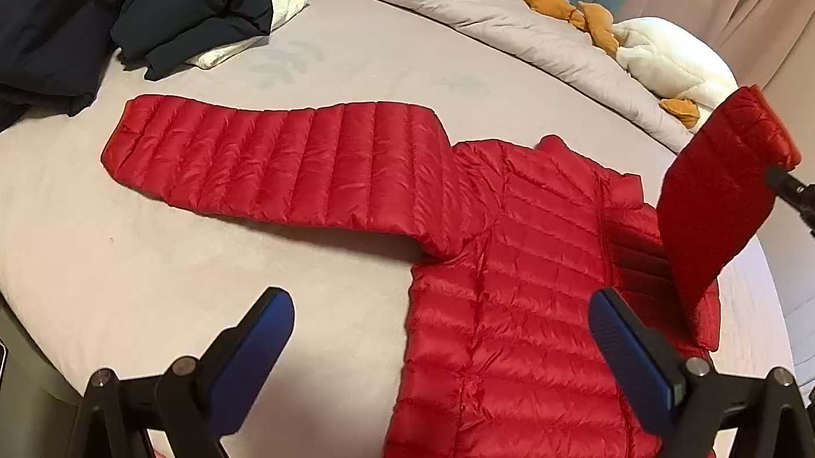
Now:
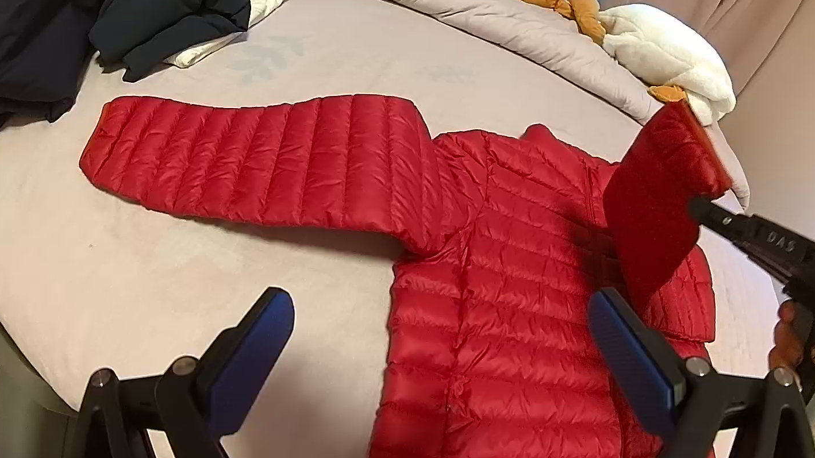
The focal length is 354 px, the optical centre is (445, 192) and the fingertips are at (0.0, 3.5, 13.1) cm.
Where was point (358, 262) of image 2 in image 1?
[378, 264]
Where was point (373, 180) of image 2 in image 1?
[397, 185]
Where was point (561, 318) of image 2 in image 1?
[572, 323]
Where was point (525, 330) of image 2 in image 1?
[537, 333]
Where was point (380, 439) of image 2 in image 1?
[396, 435]
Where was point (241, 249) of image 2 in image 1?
[263, 248]
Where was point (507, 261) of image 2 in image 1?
[522, 267]
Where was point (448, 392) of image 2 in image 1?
[462, 391]
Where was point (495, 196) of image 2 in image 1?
[511, 204]
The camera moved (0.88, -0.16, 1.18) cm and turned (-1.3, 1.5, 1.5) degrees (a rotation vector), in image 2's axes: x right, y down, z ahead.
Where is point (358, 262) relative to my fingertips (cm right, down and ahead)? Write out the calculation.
Match in image 1: (378, 264)
Lens distortion: too large to triangulate
Depth by eye ~ 29.4 cm
Right of the camera ~ -7.4 cm
Down from the camera ~ 6.0 cm
From the fingertips = (right, down, depth) - fingertips = (-7.4, 6.0, 29.4) - (0.0, 3.5, 13.1) = (-7.4, 2.5, 16.3) cm
Would the fingertips close on that exact spot? no
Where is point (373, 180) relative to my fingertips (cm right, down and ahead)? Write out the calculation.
Match in image 1: (397, 185)
Lens distortion: small
Corrected for the turn = (397, 185) rotated by (1.3, -1.5, -1.5) degrees = (387, 178)
Disparity in x = 387 - 373 = 14 px
Pixels from centre = 387 - 445 = -58 px
Depth = (focal length * move right - pixels from centre * move ahead) / disparity = (354 * 0.88 - (-58) * 1.18) / 14 = (311.52 - (-68.44)) / 14 = 379.96 / 14 = 27.1 cm
Right of the camera = (x - centre x) * depth / focal length = (373 - 445) * 27.1 / 354 = -5.5 cm
Down from the camera = (y - centre y) * depth / focal length = (180 - 192) * 27.1 / 354 = -0.9 cm
From the fingertips = (right, down, depth) - fingertips = (-5.5, -0.9, 27.1) - (0.0, 3.5, 13.1) = (-5.5, -4.4, 14.0) cm
Would the fingertips close on that exact spot? no
